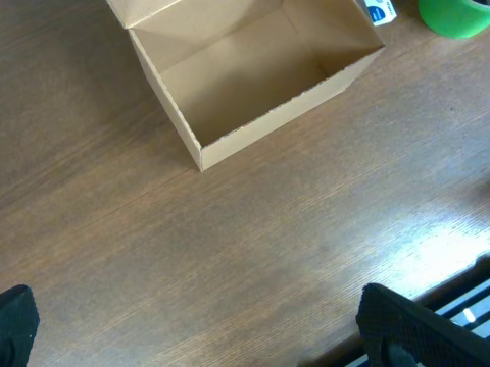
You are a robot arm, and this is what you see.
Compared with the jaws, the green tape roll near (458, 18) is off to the right.
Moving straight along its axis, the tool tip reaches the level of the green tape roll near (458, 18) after 339 mm.
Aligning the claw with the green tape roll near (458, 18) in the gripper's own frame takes 286 mm to the right and 77 mm up.
